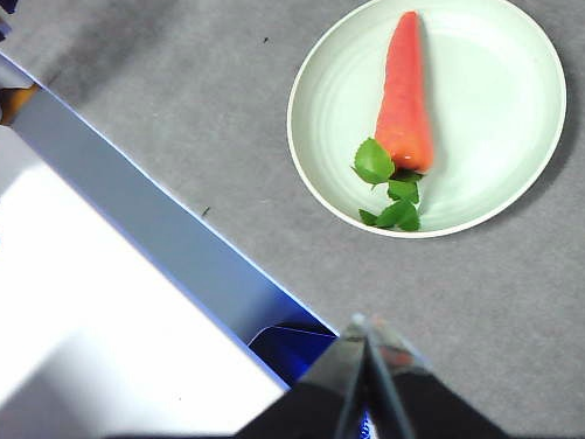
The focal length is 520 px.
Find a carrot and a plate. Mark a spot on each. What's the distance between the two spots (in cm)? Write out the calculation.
Carrot: pixel (404, 86), depth ≈ 37.3 cm
Plate: pixel (499, 83), depth ≈ 39.1 cm
Difference in the image plane ≈ 7.2 cm
Depth difference = 39.1 − 37.3 = 1.8 cm
Total distance = √(difference in the image plane² + depth difference²) = √(7.2² + 1.8²) = 7.4 cm
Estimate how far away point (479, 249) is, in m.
0.365
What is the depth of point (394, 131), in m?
0.347
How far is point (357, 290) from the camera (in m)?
0.376
